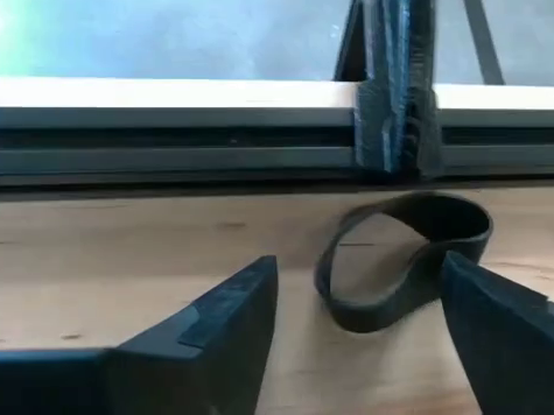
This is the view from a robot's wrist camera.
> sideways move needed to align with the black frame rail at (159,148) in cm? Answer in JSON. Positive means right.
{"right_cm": -6}
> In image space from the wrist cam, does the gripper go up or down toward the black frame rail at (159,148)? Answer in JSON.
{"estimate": "up"}
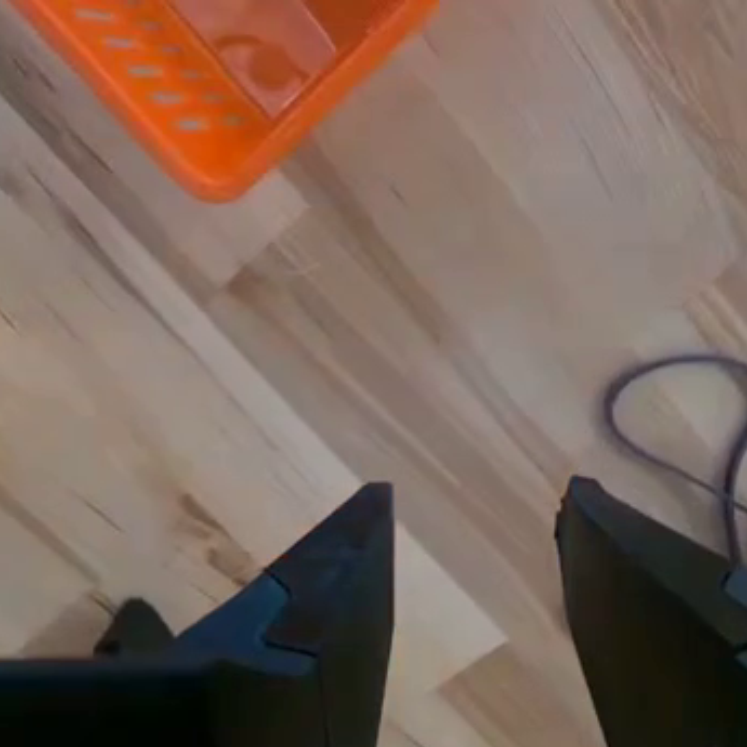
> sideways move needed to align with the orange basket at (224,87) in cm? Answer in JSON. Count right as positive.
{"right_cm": -6}
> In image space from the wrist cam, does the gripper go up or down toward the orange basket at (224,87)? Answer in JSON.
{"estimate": "up"}
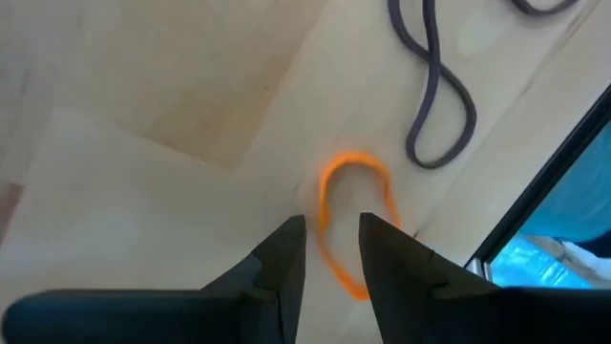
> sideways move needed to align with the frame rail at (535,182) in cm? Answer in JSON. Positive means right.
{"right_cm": 10}
